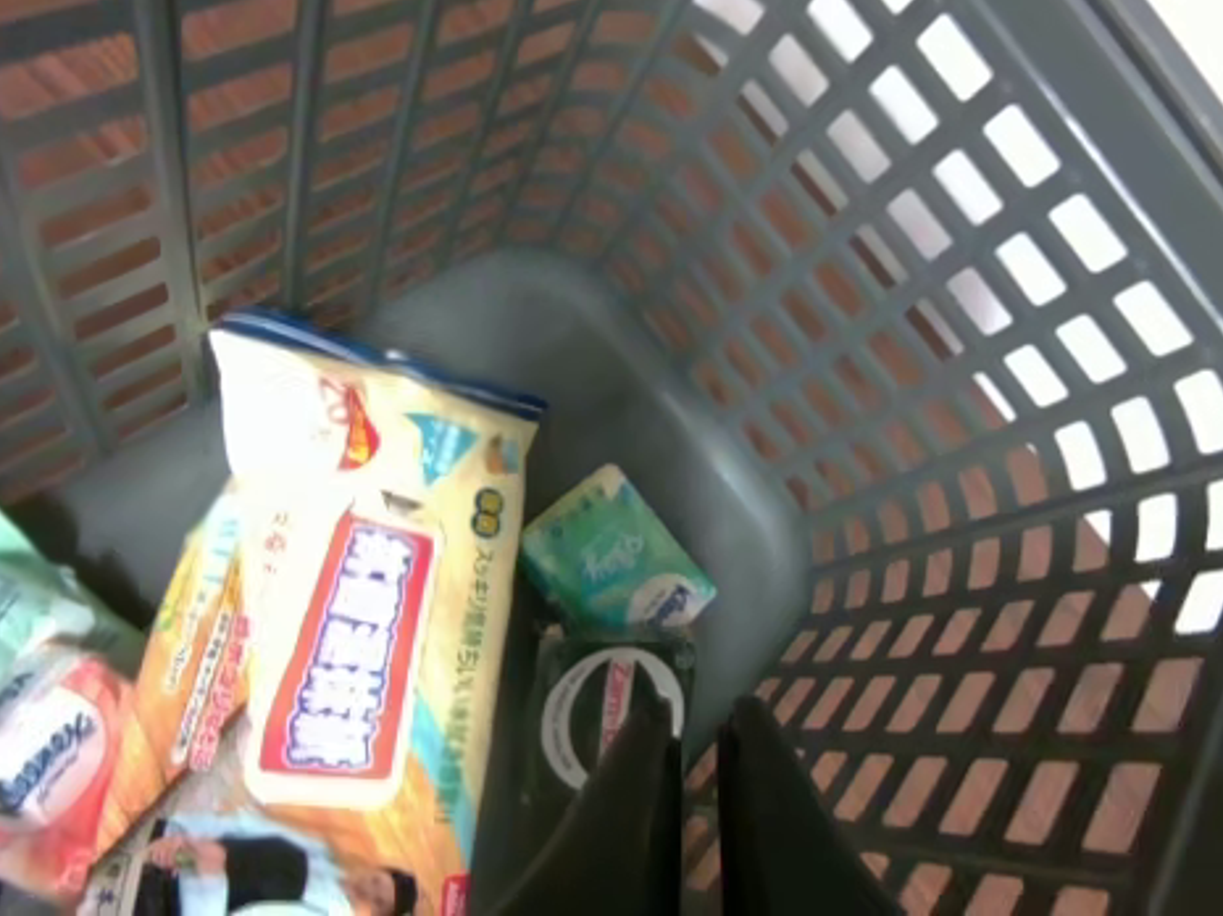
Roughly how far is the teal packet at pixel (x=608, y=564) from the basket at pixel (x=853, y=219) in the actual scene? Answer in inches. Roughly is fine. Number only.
7
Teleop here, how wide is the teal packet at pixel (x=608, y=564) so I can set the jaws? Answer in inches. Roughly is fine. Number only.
2
